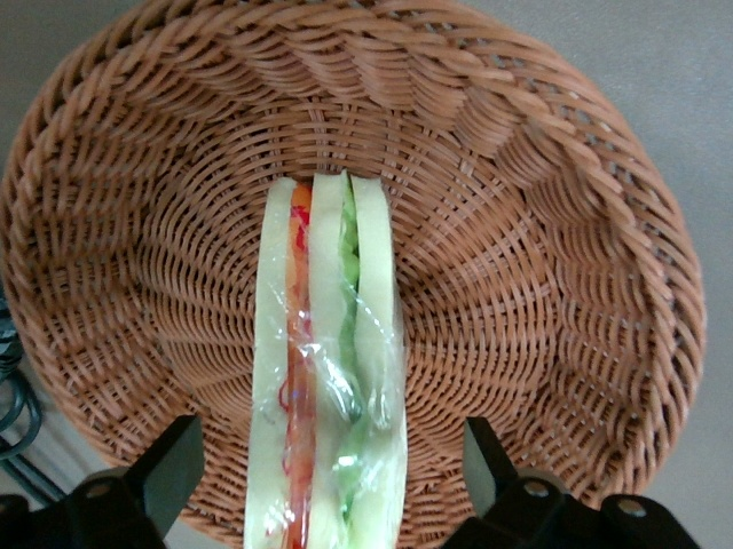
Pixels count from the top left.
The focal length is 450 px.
[request] How much farther forward along the gripper's pointing direction is the reddish-brown wicker basket near (551, 286) than the fingertips?
[A] 1.3 centimeters
[B] 3.9 centimeters
[C] 2.2 centimeters
[reply] [B] 3.9 centimeters
[request] Give me the in-plane correction for aiming the gripper at the reddish-brown wicker basket near (551, 286).
[A] right 9.2 centimeters, up 4.4 centimeters
[B] left 9.2 centimeters, down 4.4 centimeters
[C] left 9.2 centimeters, up 4.4 centimeters
[D] right 9.2 centimeters, down 4.4 centimeters
[reply] [A] right 9.2 centimeters, up 4.4 centimeters
[request] Tell me the end-effector-frame translation to the sandwich near (325, 376).
[A] left 0.3 centimeters, down 2.2 centimeters, back 1.1 centimeters
[B] left 0.3 centimeters, up 2.2 centimeters, back 1.1 centimeters
[reply] [B] left 0.3 centimeters, up 2.2 centimeters, back 1.1 centimeters
